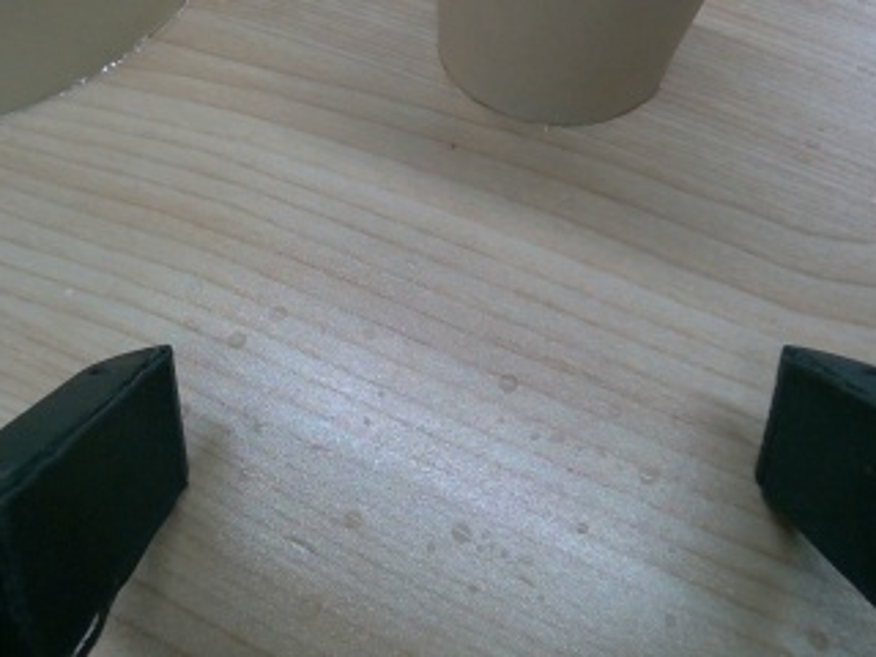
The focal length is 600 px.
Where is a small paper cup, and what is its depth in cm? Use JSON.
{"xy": [565, 53], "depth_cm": 11.4}
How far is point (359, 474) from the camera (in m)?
0.10
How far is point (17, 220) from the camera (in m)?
0.12
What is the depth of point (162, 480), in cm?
7.7
